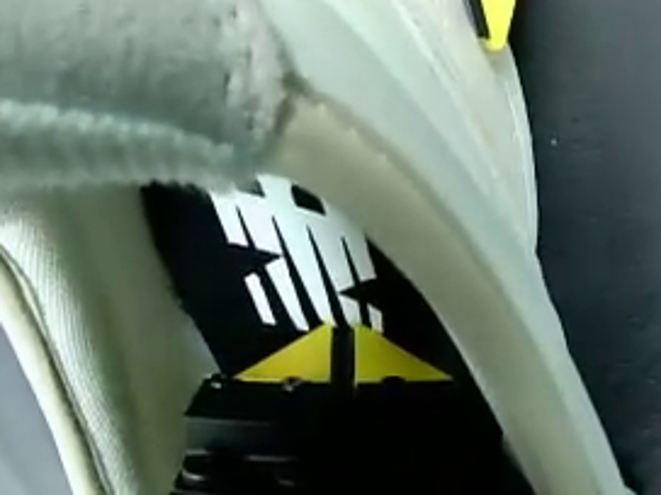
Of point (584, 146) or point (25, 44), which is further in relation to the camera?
point (584, 146)

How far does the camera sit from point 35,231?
0.215ft

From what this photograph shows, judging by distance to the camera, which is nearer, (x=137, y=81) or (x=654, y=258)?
(x=137, y=81)

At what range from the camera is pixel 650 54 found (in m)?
0.10

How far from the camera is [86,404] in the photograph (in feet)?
0.25

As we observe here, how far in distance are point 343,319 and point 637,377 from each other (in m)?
0.09

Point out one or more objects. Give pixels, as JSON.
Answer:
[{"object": "dark insole", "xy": [309, 255]}]

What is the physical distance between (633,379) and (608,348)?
0.050 feet

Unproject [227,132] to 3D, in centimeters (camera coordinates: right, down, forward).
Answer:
(-1.0, -1.0, 4.6)

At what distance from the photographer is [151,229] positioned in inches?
3.82

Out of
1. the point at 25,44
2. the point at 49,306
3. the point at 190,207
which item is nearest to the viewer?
the point at 25,44

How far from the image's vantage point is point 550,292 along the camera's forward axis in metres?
0.12

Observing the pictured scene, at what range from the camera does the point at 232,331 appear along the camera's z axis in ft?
0.36

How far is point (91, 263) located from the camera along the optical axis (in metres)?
0.08

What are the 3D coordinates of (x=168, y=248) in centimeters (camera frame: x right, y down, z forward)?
(-3.2, 0.1, 10.0)

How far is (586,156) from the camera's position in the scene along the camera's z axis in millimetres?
110

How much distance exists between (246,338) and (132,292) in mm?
30

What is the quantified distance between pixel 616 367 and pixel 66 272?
13.6 centimetres
